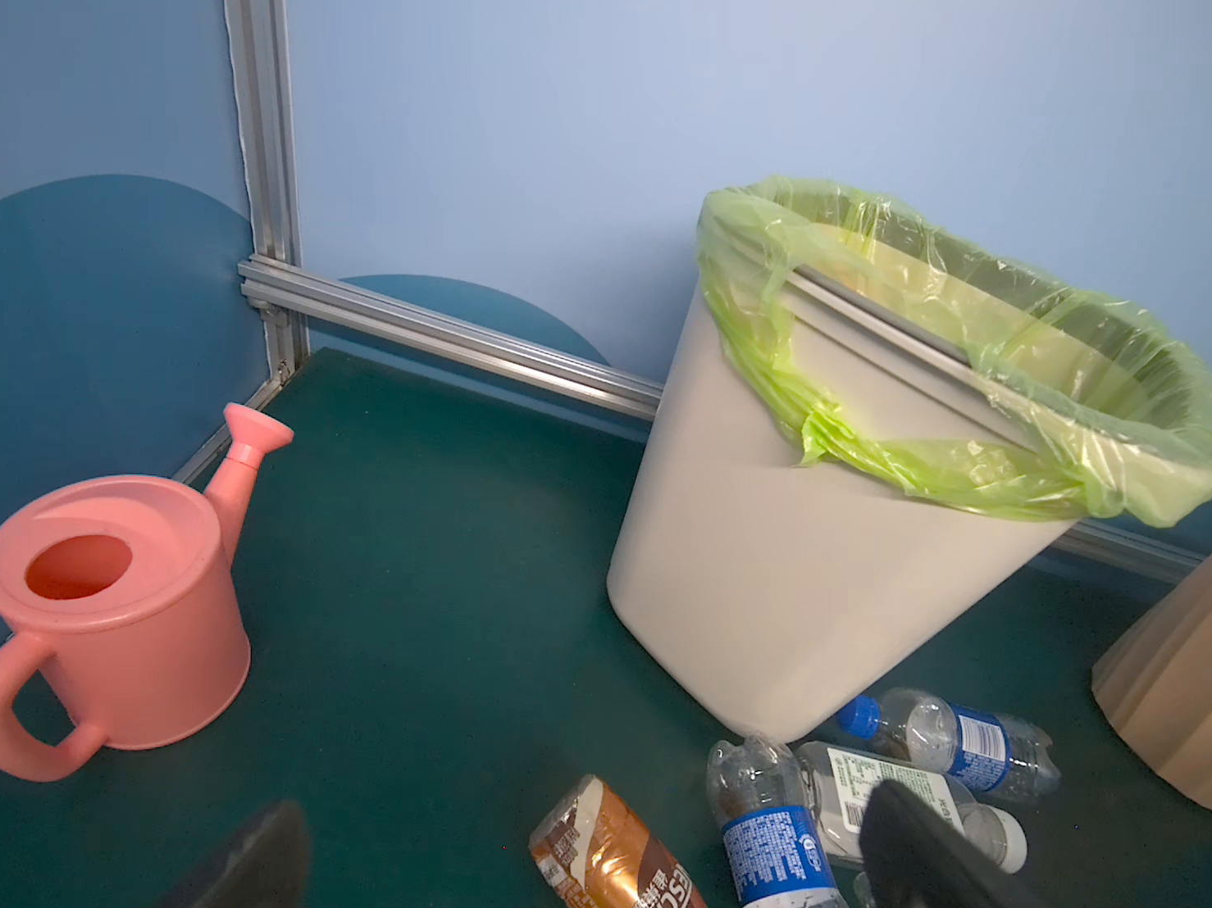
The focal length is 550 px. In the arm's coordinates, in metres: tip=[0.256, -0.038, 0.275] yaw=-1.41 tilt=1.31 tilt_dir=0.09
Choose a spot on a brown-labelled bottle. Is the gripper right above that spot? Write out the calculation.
Brown-labelled bottle: at (616, 870)
Going straight down, the gripper lands: below the picture
Error right in the picture ≈ 0.083 m
Error up in the picture ≈ 0.057 m
Picture right, in the arm's axes = (cos(yaw), sin(yaw)) = (cos(-1.41), sin(-1.41)) = (0.160, -0.987)
Picture up, in the arm's axes = (-sin(yaw), cos(yaw)) = (0.987, 0.160)
Move = error right × picture right + error up × picture up = 0.083 × (0.160, -0.987) + 0.057 × (0.987, 0.160) = (0.070, -0.073) m
Target = tip + move = (0.256, -0.038) + (0.070, -0.073) = (0.326, -0.111) m
Distance to move = √(0.070² + (-0.073)²) = 0.101 m
Lined up (within 0.02 m)? 0.101 ≥ 0.02, so no
